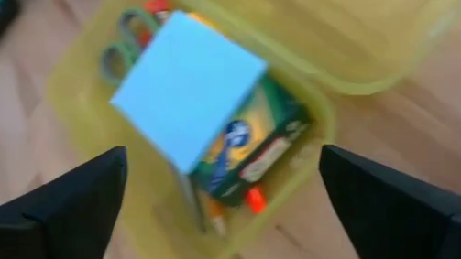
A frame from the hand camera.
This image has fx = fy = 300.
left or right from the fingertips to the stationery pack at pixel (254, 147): Right.
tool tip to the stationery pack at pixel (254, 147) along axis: 4.8 cm.
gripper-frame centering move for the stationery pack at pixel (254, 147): Right 1.9 cm / down 2.2 cm.
